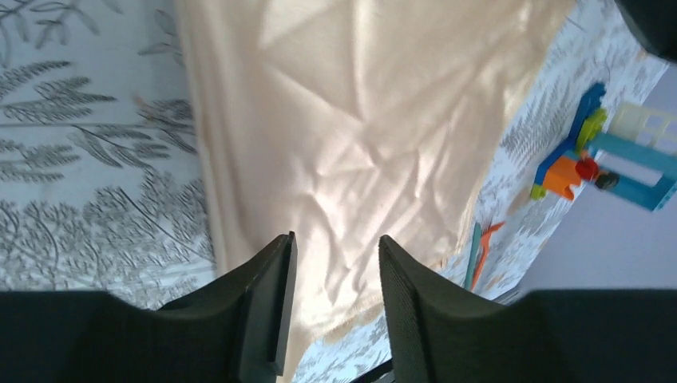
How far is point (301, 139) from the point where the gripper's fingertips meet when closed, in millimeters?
48

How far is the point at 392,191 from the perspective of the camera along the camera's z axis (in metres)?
0.227

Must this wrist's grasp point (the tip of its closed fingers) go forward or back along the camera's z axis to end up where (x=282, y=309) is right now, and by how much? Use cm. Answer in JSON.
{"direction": "back", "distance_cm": 4.1}

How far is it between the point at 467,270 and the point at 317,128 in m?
0.369

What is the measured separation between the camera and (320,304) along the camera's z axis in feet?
0.790

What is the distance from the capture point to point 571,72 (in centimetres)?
33.0

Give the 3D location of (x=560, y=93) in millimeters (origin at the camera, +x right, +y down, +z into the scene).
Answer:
(222, -102, 342)

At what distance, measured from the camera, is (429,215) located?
0.284m

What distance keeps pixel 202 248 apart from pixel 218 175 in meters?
0.037

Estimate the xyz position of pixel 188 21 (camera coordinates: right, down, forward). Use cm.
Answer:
(-4.7, -5.4, 10.7)

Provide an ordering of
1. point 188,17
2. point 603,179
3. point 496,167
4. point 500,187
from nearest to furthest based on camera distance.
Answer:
point 188,17, point 496,167, point 500,187, point 603,179

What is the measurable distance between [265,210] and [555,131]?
36.8 cm

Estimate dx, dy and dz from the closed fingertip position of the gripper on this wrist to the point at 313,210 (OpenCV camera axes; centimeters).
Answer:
(-1.2, -1.1, 3.5)

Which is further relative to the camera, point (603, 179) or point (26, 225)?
point (603, 179)

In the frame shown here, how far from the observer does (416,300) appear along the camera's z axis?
75 millimetres

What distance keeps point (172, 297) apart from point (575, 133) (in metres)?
0.471

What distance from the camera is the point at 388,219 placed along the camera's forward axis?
24.3 cm

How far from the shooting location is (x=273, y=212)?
0.566 feet

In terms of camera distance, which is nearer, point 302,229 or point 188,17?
point 188,17

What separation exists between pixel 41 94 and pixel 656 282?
0.935 metres

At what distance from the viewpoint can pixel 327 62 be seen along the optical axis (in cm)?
14.7

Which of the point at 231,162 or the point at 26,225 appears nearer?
the point at 26,225

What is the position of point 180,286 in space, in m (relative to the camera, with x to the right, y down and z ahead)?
(-0.074, 0.042, 0.159)

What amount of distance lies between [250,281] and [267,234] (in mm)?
89

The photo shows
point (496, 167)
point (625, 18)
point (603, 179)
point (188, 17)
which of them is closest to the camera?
point (188, 17)

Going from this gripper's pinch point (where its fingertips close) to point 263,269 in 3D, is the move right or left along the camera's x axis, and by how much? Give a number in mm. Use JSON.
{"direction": "left", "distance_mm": 20}

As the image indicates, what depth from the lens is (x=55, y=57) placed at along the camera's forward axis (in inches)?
3.59
